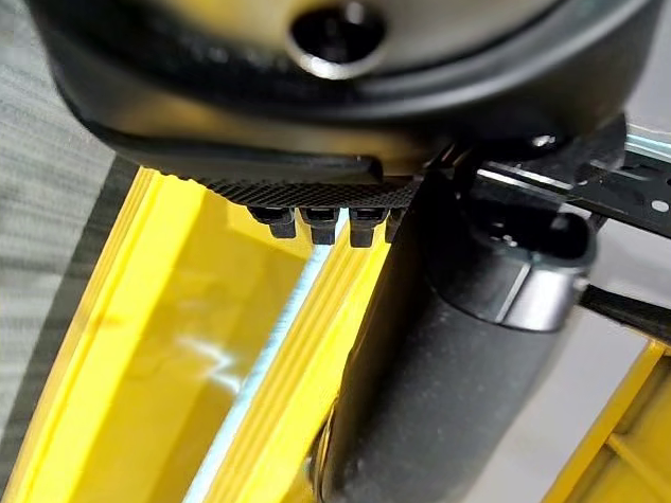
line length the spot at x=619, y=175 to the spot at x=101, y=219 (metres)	0.816
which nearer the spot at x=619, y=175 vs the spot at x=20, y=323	spot at x=619, y=175
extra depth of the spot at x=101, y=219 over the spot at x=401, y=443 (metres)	0.599
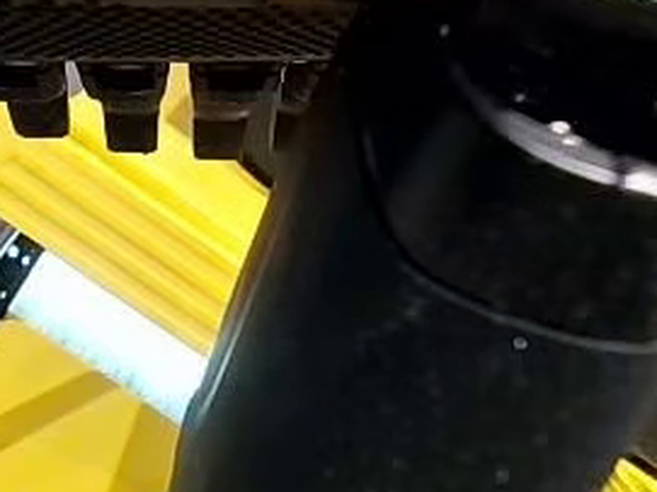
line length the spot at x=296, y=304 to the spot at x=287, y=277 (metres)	0.003
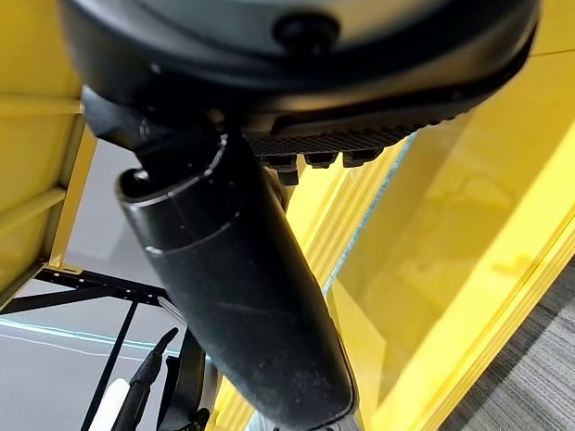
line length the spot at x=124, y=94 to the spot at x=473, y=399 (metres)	0.834
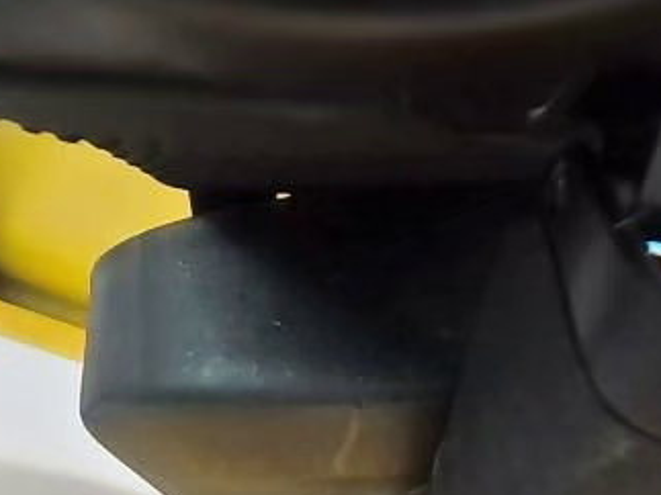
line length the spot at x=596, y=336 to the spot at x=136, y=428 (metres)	0.059
